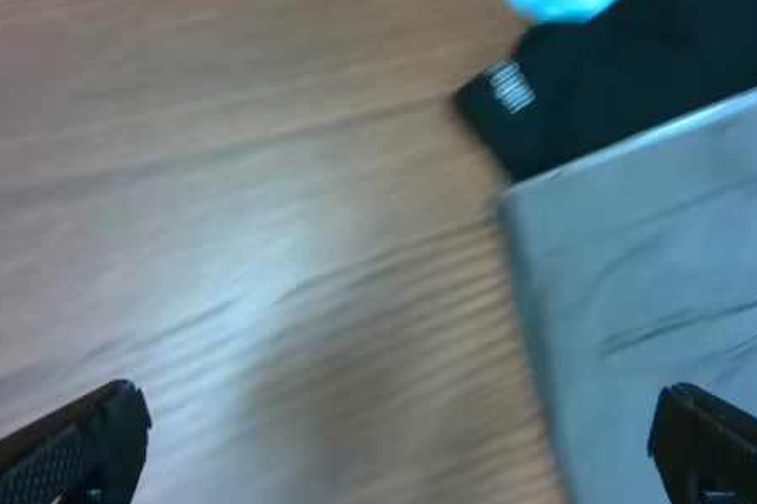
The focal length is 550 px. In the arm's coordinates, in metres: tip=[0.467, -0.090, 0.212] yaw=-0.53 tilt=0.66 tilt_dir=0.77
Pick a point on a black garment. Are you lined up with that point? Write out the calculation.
Black garment: pixel (710, 30)
Going straight down, the gripper lands at: (320, 352)
Error right in the image ≈ 0.229 m
Error up in the image ≈ 0.195 m
Image right, in the arm's axes = (cos(yaw), sin(yaw)) = (cos(-0.53), sin(-0.53)) = (0.863, -0.506)
Image up, in the arm's axes = (-sin(yaw), cos(yaw)) = (0.506, 0.863)
Move = error right · image right + error up · image up = 0.229 · (0.863, -0.506) + 0.195 · (0.506, 0.863) = (0.296, 0.052) m
Goal = tip + move = (0.467, -0.090) + (0.296, 0.052) = (0.763, -0.038) m
Length of the move = √(0.296² + 0.052²) = 0.301 m
Lined up (within 0.02 m)? 0.301 ≥ 0.02, so no
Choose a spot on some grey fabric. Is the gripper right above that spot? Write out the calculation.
Grey fabric: pixel (707, 275)
Going straight down, the gripper lands at: (320, 352)
Error right in the image ≈ 0.211 m
Error up in the image ≈ 0.044 m
Image right, in the arm's axes = (cos(yaw), sin(yaw)) = (cos(-0.53), sin(-0.53)) = (0.863, -0.506)
Image up, in the arm's axes = (-sin(yaw), cos(yaw)) = (0.506, 0.863)
Move = error right · image right + error up · image up = 0.211 · (0.863, -0.506) + 0.044 · (0.506, 0.863) = (0.204, -0.069) m
Goal = tip + move = (0.467, -0.090) + (0.204, -0.069) = (0.671, -0.159) m
Length of the move = √(0.204² + (-0.069)²) = 0.215 m
Lined up (within 0.02 m)? 0.215 ≥ 0.02, so no
